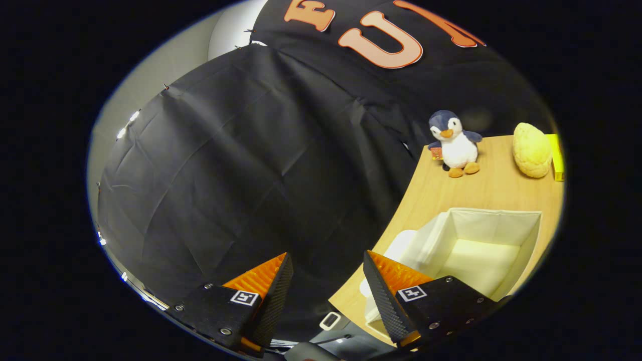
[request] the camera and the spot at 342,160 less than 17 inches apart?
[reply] no
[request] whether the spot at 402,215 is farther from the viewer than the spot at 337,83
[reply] no
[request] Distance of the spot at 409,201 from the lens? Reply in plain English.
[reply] Somewhere near 20.0 inches.
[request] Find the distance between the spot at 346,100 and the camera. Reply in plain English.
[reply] I'd estimate 30.3 inches.
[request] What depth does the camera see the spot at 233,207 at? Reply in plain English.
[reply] Roughly 25.3 inches from the viewpoint.
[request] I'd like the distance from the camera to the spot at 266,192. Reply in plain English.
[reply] Estimated at 27.8 inches.
